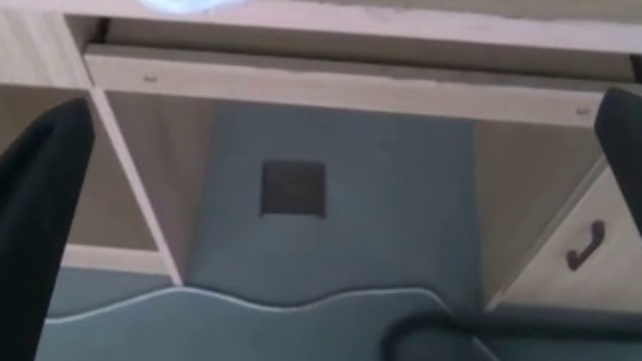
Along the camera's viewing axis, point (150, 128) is 819 mm out.
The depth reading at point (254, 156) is 1247 mm.
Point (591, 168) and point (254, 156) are 672 mm apart.
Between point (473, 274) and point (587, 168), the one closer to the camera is point (587, 168).
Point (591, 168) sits 710 mm from the camera.
